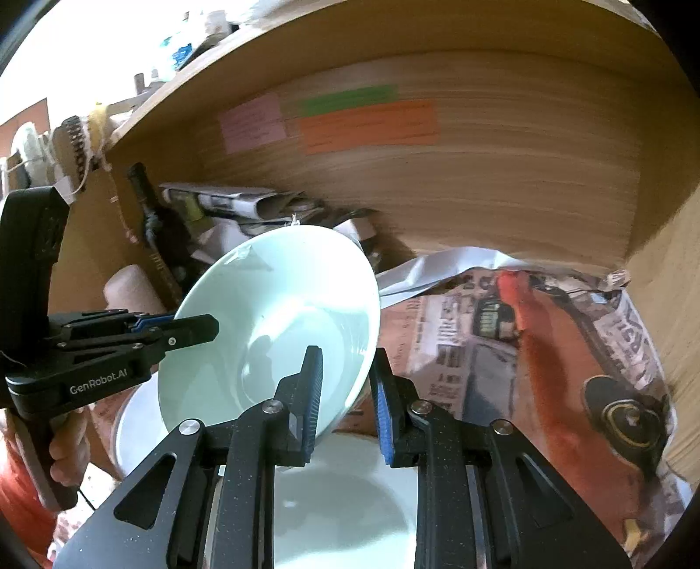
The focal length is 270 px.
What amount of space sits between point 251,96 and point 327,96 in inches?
5.63

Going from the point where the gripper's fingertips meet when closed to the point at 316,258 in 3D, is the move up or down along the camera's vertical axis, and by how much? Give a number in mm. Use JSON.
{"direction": "up", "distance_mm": 56}

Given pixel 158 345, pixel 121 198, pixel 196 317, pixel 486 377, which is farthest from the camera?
pixel 121 198

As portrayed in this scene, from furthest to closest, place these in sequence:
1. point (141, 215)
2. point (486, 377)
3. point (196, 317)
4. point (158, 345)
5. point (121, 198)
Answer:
point (141, 215) > point (121, 198) > point (486, 377) > point (196, 317) > point (158, 345)

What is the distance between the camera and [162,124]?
292 millimetres

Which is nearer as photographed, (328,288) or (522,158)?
(328,288)

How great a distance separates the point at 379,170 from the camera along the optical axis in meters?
0.36

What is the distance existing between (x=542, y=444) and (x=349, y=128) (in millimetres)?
443

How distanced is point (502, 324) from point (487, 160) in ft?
0.70

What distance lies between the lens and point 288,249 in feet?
0.55

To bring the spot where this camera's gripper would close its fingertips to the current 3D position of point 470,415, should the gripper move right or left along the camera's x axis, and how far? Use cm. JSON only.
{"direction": "right", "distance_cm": 12.1}

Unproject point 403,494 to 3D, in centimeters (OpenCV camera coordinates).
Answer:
(4.4, 14.7, 15.1)

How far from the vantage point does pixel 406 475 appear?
15.7cm

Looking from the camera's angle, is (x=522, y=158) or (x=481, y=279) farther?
(x=481, y=279)

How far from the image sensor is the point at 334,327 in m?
0.16

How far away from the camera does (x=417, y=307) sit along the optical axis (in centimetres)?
34.9

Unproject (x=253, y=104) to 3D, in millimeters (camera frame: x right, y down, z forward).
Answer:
(-149, -315, 361)

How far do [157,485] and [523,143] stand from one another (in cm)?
42.0

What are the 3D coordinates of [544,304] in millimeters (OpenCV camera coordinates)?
(281, 20, 300)

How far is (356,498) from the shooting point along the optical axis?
6.41 inches

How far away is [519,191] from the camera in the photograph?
11.40 inches

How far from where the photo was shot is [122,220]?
334 mm

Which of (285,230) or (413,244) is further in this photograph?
(413,244)

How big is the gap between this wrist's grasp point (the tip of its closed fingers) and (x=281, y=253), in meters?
0.08

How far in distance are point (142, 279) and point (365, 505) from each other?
1.373 feet

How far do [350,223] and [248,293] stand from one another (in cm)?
21.5

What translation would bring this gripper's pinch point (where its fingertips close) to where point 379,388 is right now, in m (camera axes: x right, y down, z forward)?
(0.012, -0.002, -0.037)
